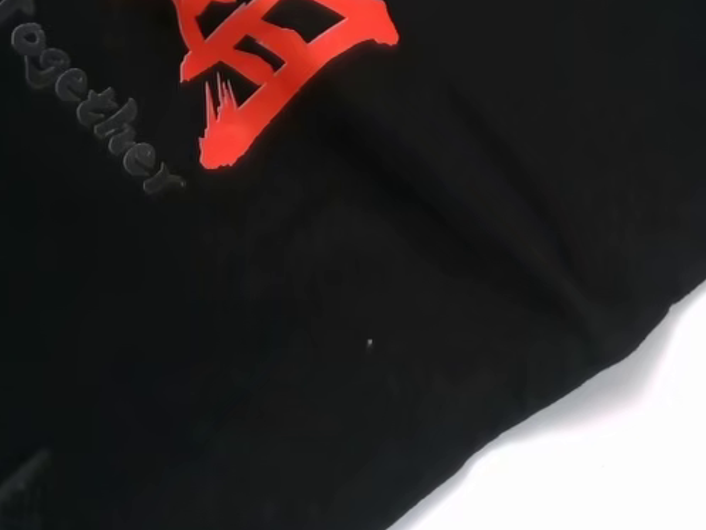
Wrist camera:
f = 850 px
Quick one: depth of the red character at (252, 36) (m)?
0.23

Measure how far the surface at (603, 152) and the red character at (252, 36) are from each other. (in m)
0.10

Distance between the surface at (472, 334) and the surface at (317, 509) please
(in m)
0.07

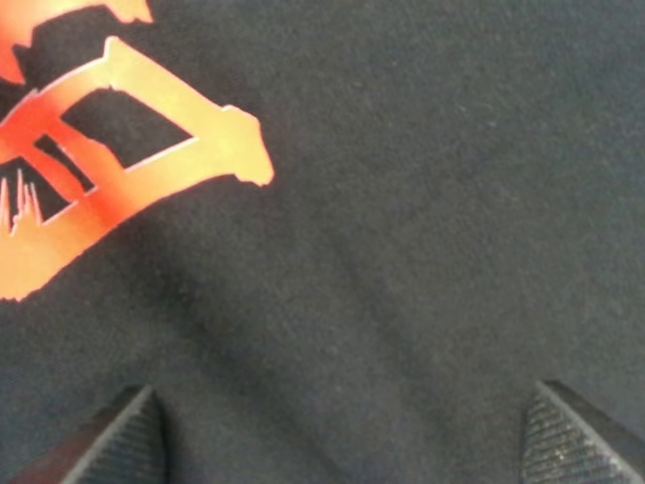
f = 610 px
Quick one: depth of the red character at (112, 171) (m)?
0.11

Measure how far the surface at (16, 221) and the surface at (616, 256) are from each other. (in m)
0.11

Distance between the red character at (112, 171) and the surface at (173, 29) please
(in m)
0.03

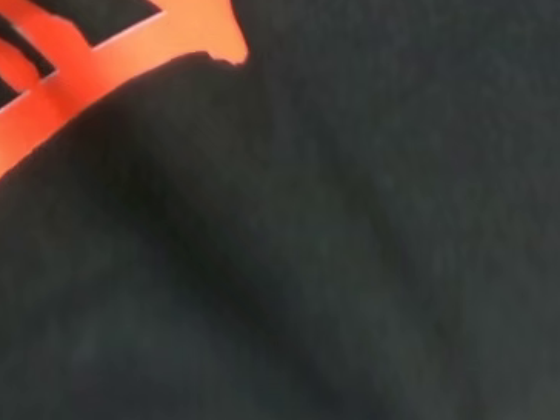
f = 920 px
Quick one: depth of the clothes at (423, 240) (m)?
0.16

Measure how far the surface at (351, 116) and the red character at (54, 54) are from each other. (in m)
0.05

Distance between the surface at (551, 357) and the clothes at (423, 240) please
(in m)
0.03

